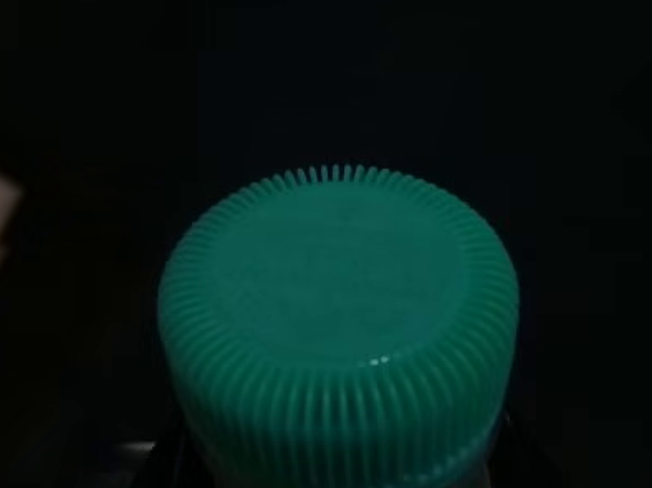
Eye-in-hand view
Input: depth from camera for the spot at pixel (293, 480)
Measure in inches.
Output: 2.5 in
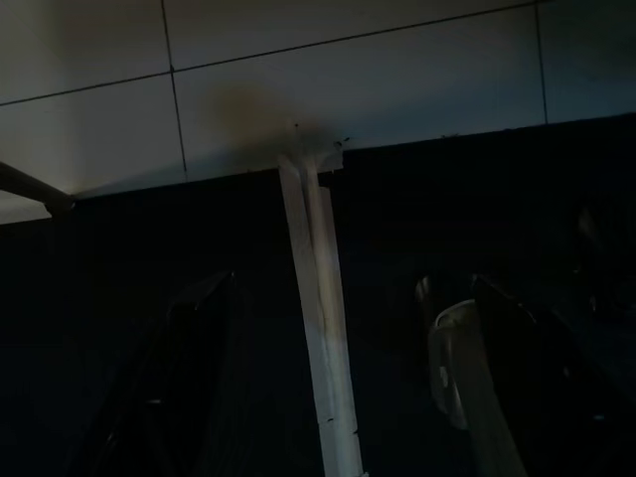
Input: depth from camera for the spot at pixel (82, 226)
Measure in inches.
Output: 26.3 in
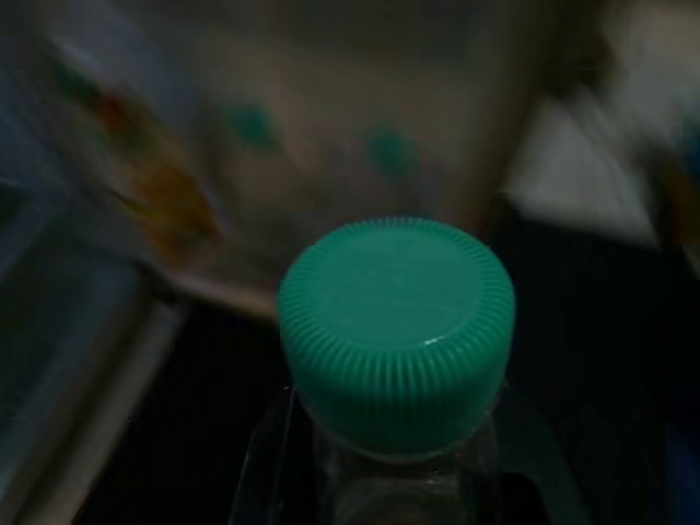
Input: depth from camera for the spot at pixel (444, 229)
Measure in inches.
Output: 3.0 in
